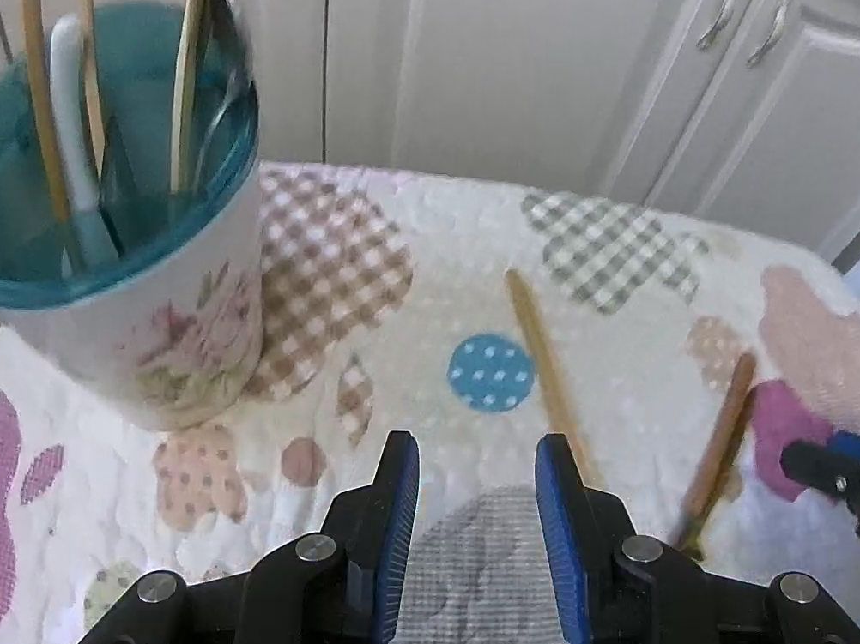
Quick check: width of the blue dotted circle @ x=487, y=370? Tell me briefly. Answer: That'd be about 0.040 m.
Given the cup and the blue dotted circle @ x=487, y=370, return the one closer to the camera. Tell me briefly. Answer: The cup is in front.
